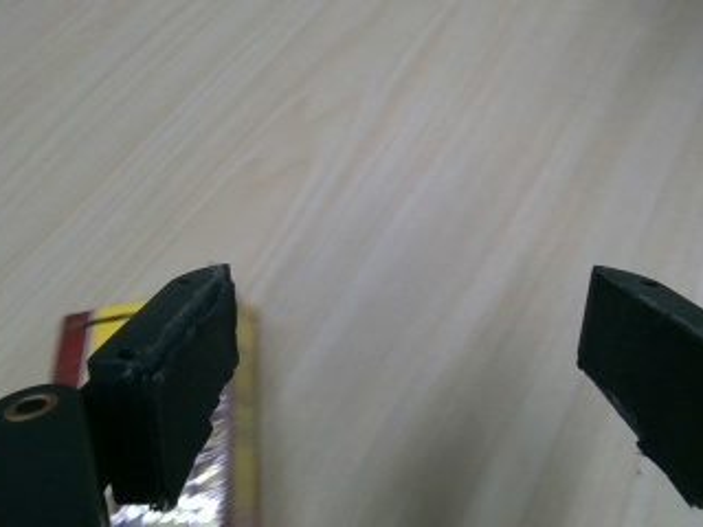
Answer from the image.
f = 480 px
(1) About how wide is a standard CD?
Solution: About 12 centimetres
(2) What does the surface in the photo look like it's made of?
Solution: Wood or a wood-look laminate
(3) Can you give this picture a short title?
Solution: Open gripper above a tabletop
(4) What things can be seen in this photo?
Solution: Gripper fingers, a yellow, red and silver item, a pale surface
(5) Range to the packet at <231, 438>?
Solution: 15.3 cm.
